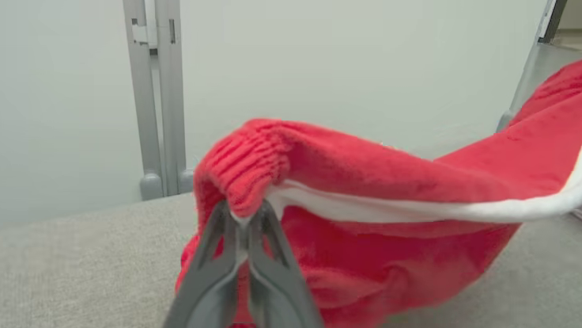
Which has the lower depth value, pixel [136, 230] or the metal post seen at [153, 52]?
pixel [136, 230]
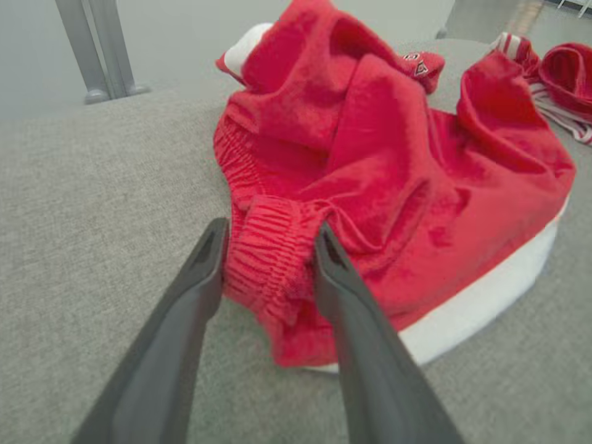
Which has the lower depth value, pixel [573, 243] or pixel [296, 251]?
pixel [296, 251]
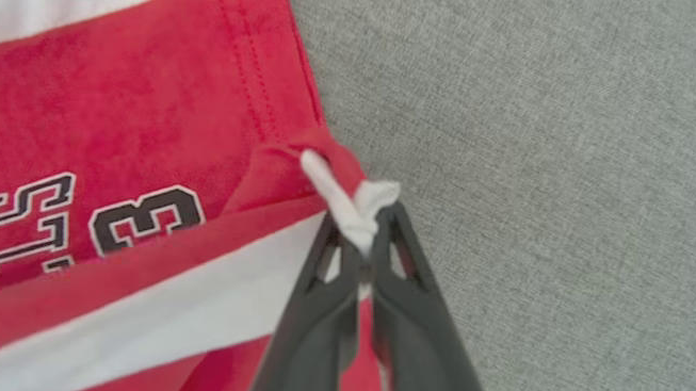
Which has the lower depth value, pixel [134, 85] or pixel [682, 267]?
pixel [134, 85]
